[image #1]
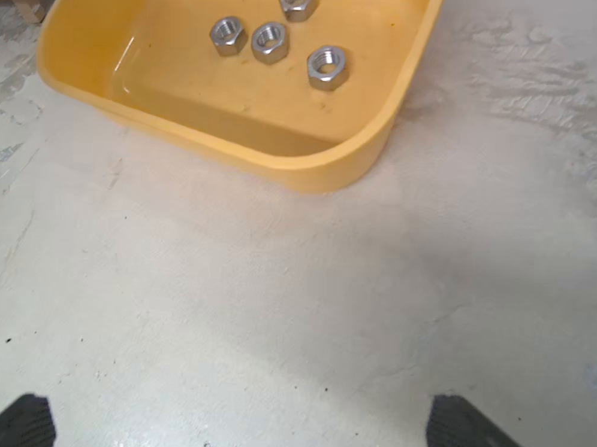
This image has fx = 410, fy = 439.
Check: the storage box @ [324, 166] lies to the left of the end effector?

No.

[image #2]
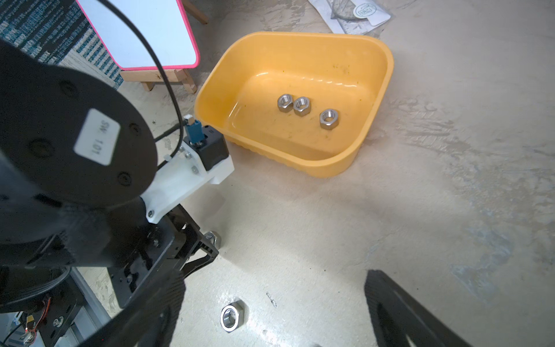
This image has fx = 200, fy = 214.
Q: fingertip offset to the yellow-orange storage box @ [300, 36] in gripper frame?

Right: 3.2 cm, then up: 12.3 cm, then forward: 25.3 cm.

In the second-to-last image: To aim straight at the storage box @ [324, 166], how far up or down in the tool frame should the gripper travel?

Up: 1.6 cm.

